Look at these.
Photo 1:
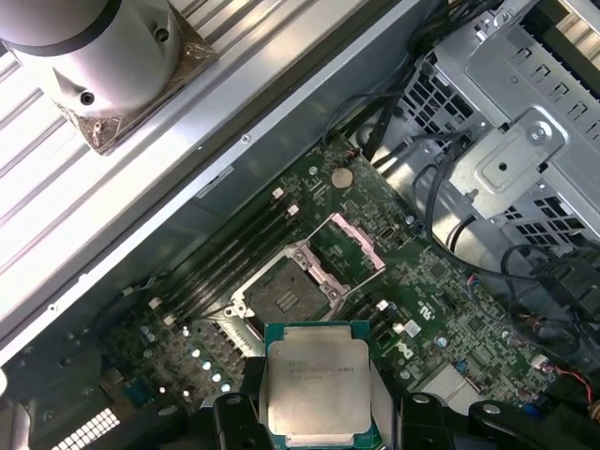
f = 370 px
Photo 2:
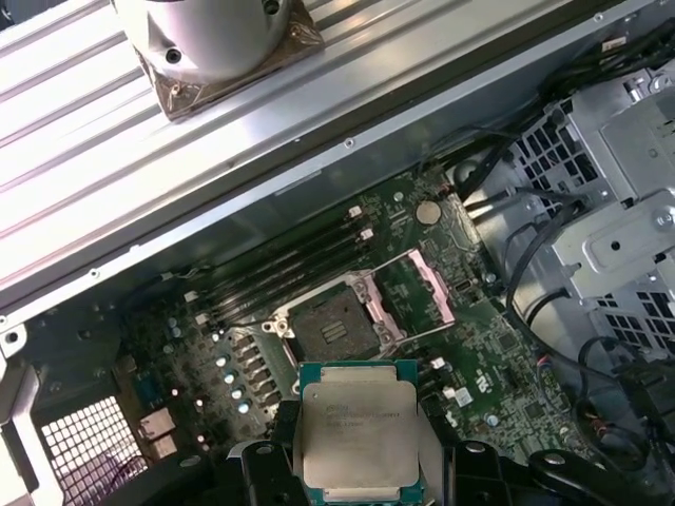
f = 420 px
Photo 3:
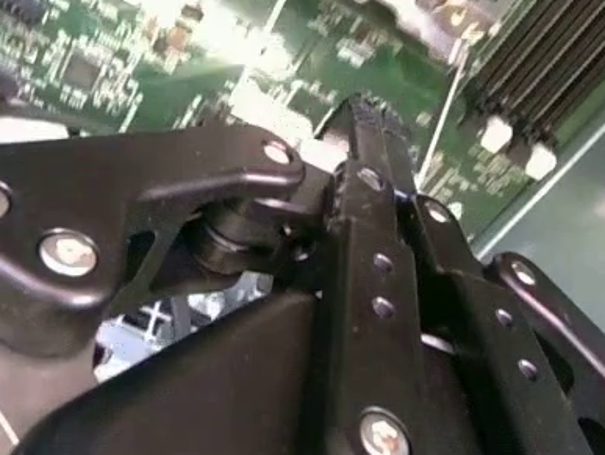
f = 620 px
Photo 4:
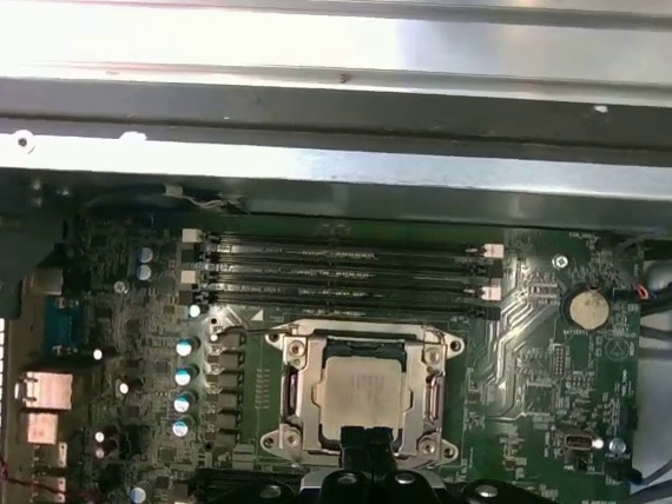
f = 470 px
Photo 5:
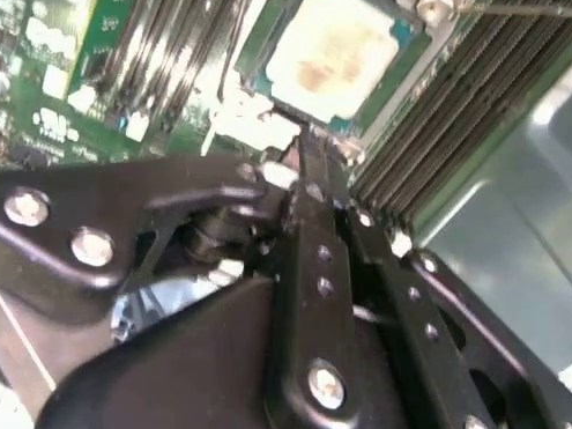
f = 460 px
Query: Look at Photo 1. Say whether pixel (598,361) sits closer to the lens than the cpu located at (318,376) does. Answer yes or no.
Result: No
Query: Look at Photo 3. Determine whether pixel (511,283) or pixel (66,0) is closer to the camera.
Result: pixel (511,283)
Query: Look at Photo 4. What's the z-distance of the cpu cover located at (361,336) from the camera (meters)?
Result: 0.239
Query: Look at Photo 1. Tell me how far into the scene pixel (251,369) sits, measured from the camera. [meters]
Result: 0.142
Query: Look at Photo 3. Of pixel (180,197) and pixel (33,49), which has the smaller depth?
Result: pixel (180,197)
